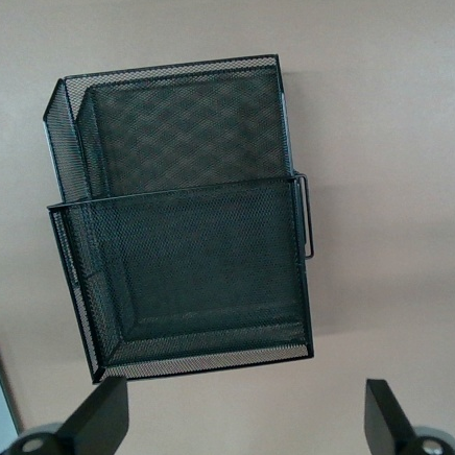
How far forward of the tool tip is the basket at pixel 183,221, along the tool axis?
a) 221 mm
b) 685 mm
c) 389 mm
c)
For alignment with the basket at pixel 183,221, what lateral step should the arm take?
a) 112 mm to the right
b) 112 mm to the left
b)
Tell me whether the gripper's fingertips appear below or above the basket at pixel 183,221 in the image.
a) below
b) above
a)
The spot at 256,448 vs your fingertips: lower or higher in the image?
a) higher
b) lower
b)
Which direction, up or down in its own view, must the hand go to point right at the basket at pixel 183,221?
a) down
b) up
b)
